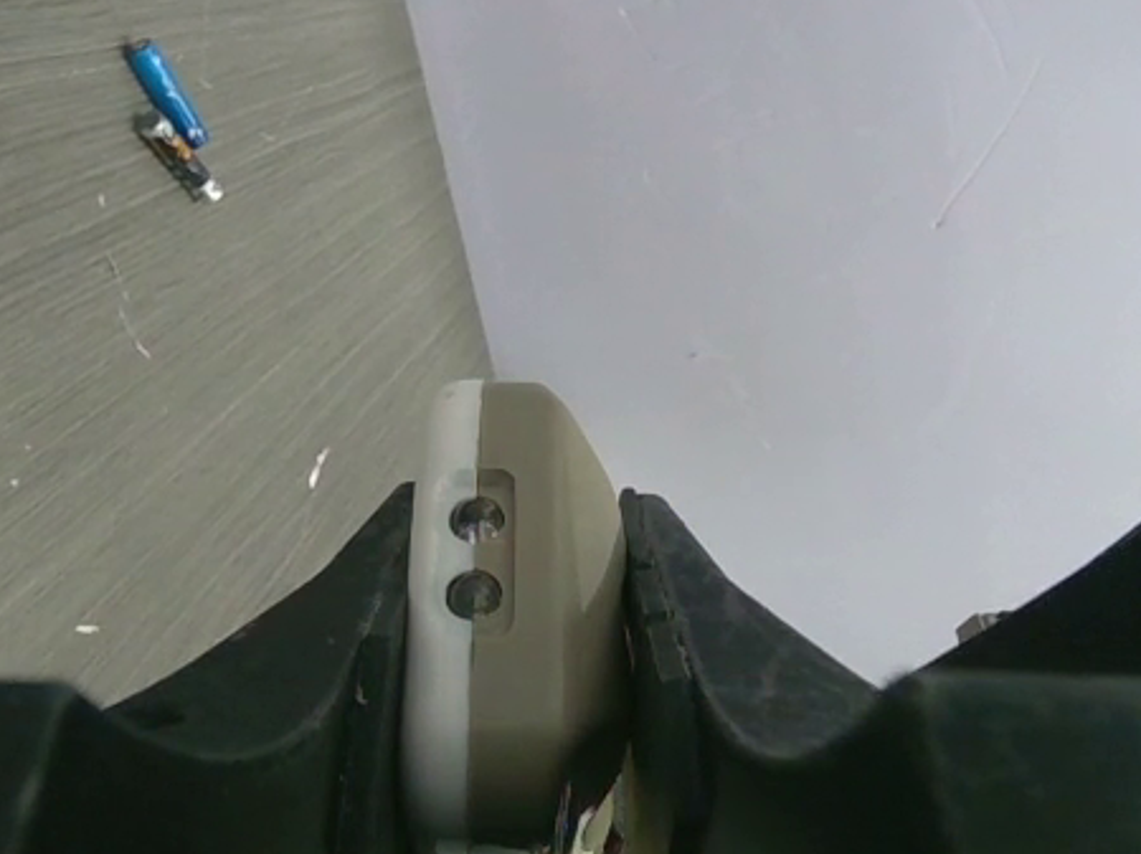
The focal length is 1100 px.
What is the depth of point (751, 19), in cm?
68.4
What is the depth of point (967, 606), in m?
0.805
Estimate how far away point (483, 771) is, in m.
0.093
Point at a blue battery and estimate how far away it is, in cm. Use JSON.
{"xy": [143, 57], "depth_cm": 38.2}
